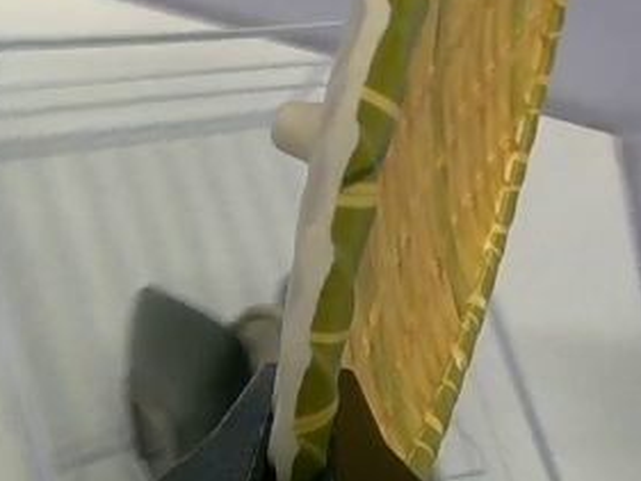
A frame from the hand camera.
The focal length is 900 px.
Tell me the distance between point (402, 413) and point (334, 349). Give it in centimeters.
9.6
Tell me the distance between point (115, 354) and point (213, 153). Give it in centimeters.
16.4
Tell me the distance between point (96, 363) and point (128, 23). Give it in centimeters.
24.2
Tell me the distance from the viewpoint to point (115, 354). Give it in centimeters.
55.1
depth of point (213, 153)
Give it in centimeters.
63.5
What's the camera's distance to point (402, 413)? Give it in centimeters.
19.2
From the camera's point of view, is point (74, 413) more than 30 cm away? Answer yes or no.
Yes
